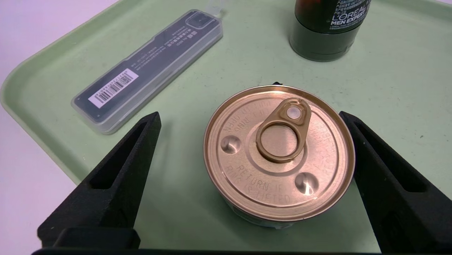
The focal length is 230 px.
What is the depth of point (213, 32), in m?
0.181
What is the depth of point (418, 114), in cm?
14.6
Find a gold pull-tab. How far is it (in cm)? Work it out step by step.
Pixel: (291, 114)
Edge pixels: (261, 124), (306, 134)
Span in the image = sqrt((306 - 261)^2 + (134 - 124)^2) = 46 px
True span ≈ 2.1 cm
Distance = focal length * true span / span in the image = 230 * 2.1 / 46 = 10.5 cm
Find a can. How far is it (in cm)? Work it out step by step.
Pixel: (280, 149)
Edge pixels: (238, 93), (319, 213)
Span in the image = sqrt((319 - 238)^2 + (213 - 93)^2) = 145 px
True span ≈ 6.5 cm
Distance = focal length * true span / span in the image = 230 * 6.5 / 145 = 10.3 cm
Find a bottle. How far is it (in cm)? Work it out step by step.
Pixel: (330, 18)
Edge pixels: (292, 30), (357, 30)
Span in the image = 357 - 292 = 65 px
True span ≈ 4.3 cm
Distance = focal length * true span / span in the image = 230 * 4.3 / 65 = 15.2 cm
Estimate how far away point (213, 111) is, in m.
0.158
